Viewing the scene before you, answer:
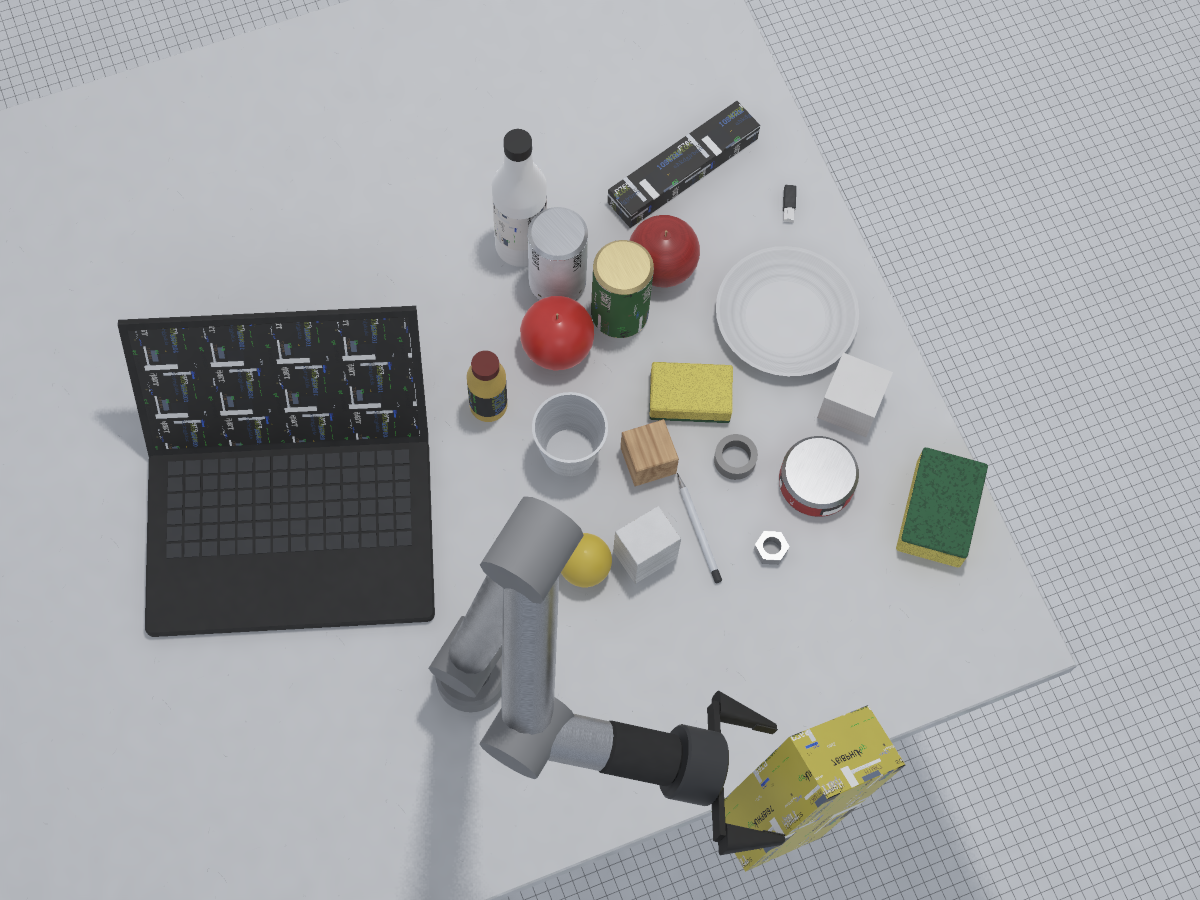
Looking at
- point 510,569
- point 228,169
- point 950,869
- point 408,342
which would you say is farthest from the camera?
point 950,869

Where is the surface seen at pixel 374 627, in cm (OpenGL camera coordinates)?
(-24.1, -19.0, -200.4)

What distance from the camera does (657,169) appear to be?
2176 mm

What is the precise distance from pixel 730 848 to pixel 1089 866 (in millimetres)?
1241

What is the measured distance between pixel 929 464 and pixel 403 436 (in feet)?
1.89

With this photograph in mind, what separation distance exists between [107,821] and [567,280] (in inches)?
29.75

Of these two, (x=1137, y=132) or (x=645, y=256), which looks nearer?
(x=645, y=256)

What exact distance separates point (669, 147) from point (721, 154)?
0.202ft

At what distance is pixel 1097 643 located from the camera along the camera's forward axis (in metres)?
2.77

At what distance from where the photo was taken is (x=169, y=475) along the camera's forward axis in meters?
2.05

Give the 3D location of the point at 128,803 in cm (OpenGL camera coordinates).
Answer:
(-48.6, -36.4, -193.0)

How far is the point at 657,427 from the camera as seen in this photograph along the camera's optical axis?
204.2 cm

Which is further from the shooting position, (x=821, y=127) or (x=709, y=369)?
(x=821, y=127)

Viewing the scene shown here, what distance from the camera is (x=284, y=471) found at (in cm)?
205.2

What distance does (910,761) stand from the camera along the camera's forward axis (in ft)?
8.87

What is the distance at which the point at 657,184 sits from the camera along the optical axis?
7.114 ft

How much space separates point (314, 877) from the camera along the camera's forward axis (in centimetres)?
190.8
